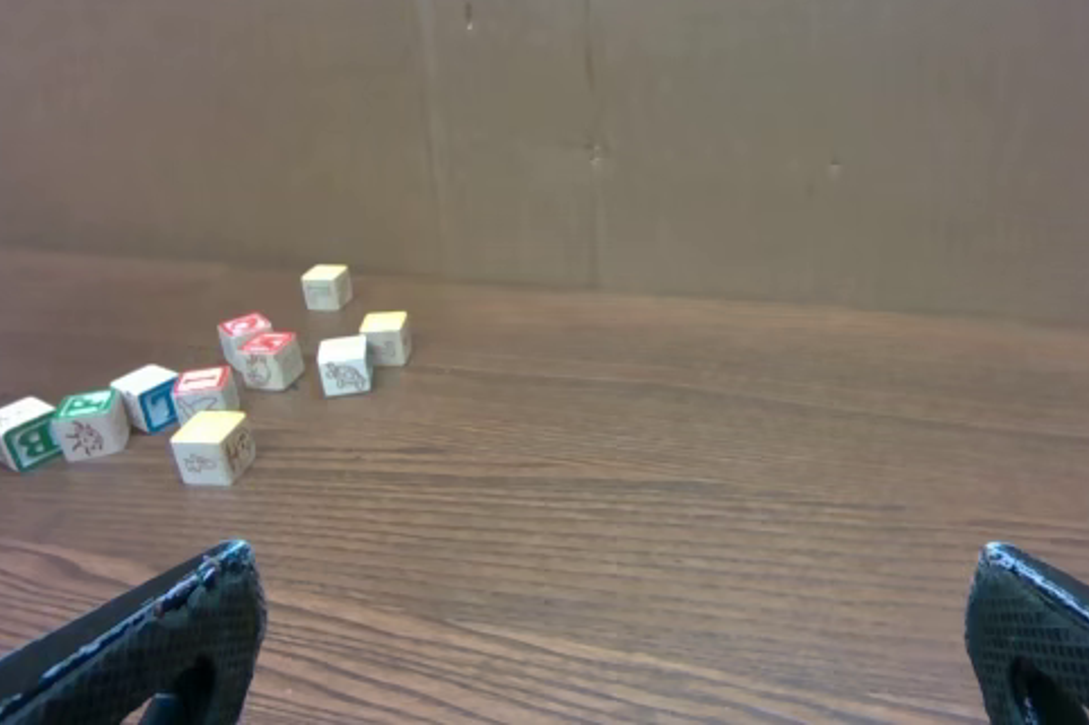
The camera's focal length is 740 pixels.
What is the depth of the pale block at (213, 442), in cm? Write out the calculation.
Physical size: about 4.2 cm
Edge pixels: (213, 409), (213, 484)
Size in the image = 484 - 409 = 75 px
Distance = focal length * physical size / size in the image = 740 * 4.2 / 75 = 41.4 cm
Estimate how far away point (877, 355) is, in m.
0.531
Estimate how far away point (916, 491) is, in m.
0.393
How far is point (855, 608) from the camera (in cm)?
32.3
